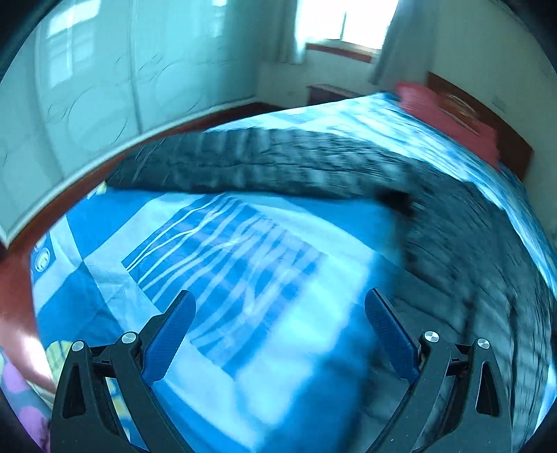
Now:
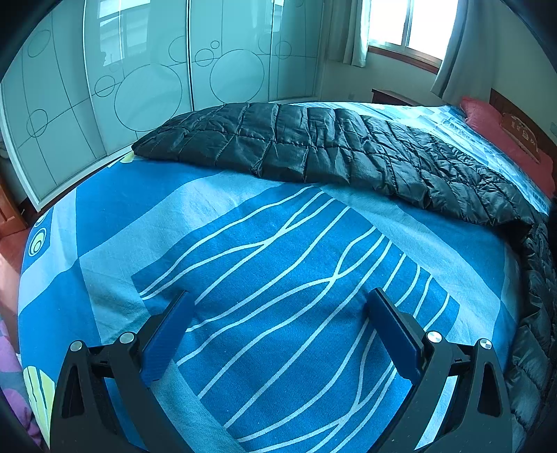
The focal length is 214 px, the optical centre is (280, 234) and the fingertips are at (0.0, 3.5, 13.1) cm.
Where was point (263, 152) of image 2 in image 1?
[191, 175]
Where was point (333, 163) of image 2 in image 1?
[236, 177]
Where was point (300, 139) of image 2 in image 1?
[216, 161]
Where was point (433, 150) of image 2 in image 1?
[325, 148]
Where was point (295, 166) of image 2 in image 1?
[210, 183]
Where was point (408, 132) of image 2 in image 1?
[309, 136]
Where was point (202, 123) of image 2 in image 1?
[151, 158]
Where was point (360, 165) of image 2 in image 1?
[255, 175]
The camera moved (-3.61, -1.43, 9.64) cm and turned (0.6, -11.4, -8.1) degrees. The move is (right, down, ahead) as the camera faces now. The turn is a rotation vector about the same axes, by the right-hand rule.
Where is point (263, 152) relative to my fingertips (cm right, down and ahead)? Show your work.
Match in image 1: (191, 175)
Lens distortion: too large to triangulate
Estimated depth ~ 17.0 cm
Right of the camera ~ -1.5 cm
Down from the camera ~ -6.9 cm
From the fingertips = (right, down, depth) - fingertips = (-1.5, -6.9, 17.0) - (0.0, 3.5, 13.1) = (-1.5, -10.4, 3.9) cm
Would the fingertips close on that exact spot? no
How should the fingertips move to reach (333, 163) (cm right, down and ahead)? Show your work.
Match in image 1: (236, 177)
Lens distortion: too large to triangulate
Estimated depth ~ 16.2 cm
Right of the camera ~ 4.2 cm
Down from the camera ~ -5.6 cm
From the fingertips = (right, down, depth) - fingertips = (4.2, -5.6, 16.2) - (0.0, 3.5, 13.1) = (4.2, -9.1, 3.1) cm
Would the fingertips close on that exact spot? no
